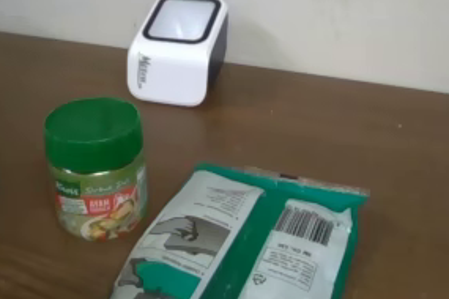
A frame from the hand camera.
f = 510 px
- true width of the jar near [92, 128]: 6 cm
- longest extent of the jar near [92, 128]: 10 cm
